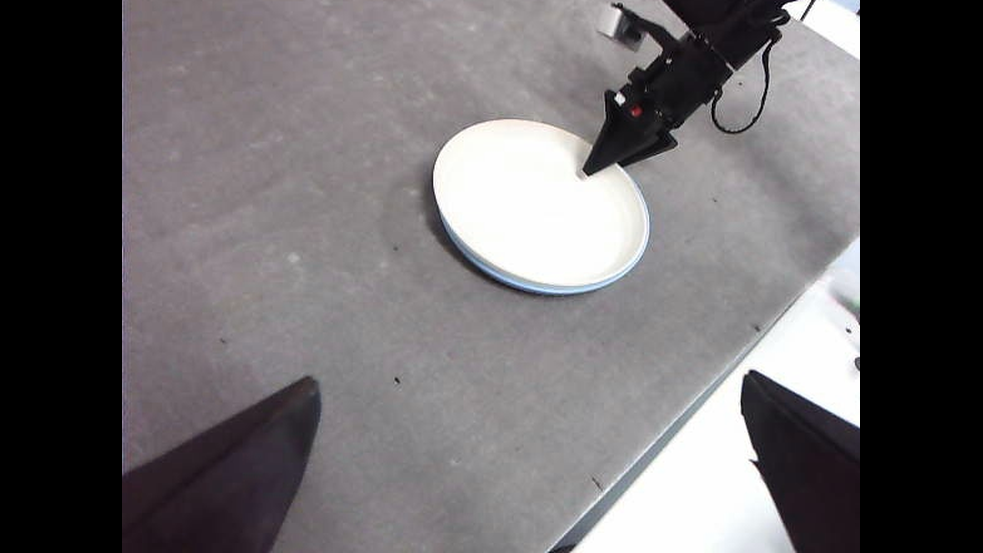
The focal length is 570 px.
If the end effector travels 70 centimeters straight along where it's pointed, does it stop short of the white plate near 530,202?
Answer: no
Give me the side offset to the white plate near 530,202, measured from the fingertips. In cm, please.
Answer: left: 0.4 centimeters
